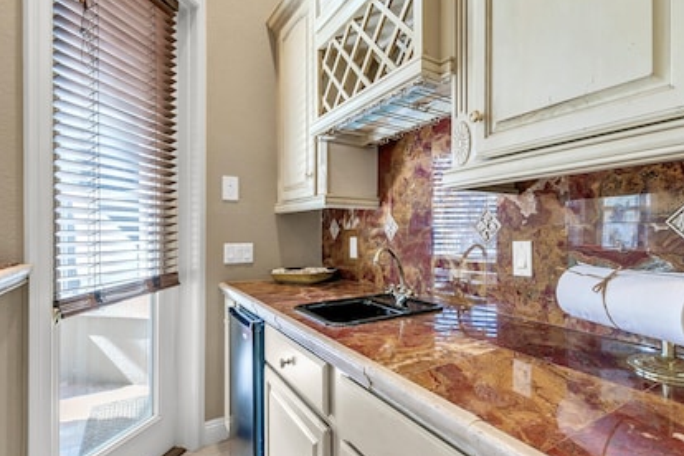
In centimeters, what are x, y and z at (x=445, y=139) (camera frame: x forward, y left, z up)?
(150, -42, 34)

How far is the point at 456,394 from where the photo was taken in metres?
0.62

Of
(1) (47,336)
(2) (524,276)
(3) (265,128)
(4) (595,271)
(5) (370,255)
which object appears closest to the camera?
(4) (595,271)

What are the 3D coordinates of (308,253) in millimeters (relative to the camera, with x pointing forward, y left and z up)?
(2503, 189, -174)

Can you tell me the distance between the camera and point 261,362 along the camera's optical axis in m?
1.43

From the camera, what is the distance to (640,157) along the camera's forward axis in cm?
61

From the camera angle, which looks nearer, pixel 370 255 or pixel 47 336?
pixel 47 336

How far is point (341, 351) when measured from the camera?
901 mm

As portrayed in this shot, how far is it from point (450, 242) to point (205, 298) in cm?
138

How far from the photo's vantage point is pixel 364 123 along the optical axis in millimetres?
1530

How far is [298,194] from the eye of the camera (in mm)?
2110

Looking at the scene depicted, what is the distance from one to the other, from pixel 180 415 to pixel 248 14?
2.27 m

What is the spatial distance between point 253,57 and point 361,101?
1.31m

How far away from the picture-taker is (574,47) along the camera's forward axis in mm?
707

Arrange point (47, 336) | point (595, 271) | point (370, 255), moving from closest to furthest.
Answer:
point (595, 271)
point (47, 336)
point (370, 255)

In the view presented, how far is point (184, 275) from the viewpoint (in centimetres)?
217

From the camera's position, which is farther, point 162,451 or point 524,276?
point 162,451

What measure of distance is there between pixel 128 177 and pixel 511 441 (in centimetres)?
185

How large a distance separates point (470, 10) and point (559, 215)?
597 millimetres

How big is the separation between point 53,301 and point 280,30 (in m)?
1.77

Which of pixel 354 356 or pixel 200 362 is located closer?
pixel 354 356

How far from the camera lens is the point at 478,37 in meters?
0.93

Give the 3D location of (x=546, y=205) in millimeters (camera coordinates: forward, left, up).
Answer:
(1084, -616, 64)
